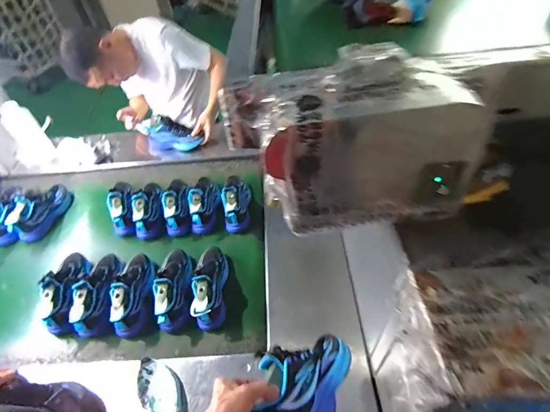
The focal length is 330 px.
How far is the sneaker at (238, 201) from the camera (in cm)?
113.1
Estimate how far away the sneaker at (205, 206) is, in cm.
115.7
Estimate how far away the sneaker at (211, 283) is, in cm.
92.4
